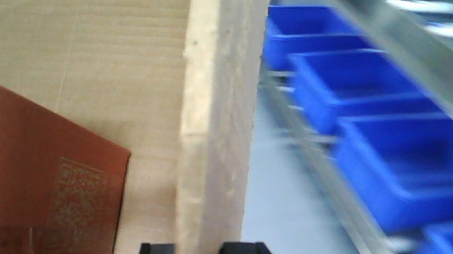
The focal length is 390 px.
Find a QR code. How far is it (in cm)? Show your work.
Pixel: (80, 183)
Edge pixels: (70, 227), (84, 165)
Apparent size = √((84 - 70)² + (227 - 165)²) = 64 px
True size ≈ 3.5 cm
Depth = focal length · true size / apparent size = 390 · 3.5 / 64 = 21.3 cm
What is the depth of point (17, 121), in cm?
16.4
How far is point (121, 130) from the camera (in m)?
0.283
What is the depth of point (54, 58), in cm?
30.3
